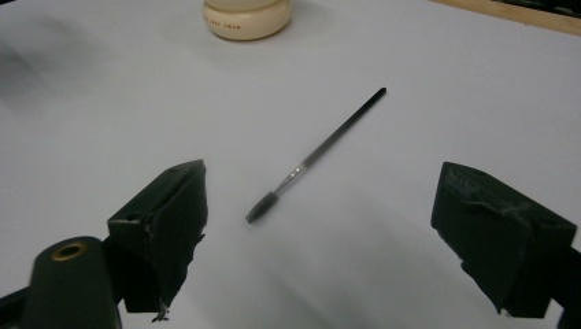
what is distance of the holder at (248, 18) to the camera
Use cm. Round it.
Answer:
about 31 cm
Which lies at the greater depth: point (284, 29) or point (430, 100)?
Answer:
point (284, 29)
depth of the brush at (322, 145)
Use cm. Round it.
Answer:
about 23 cm
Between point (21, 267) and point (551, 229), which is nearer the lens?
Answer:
point (551, 229)
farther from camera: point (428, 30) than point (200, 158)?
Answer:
yes
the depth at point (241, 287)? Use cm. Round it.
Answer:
about 16 cm
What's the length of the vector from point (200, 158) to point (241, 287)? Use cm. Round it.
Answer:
about 10 cm
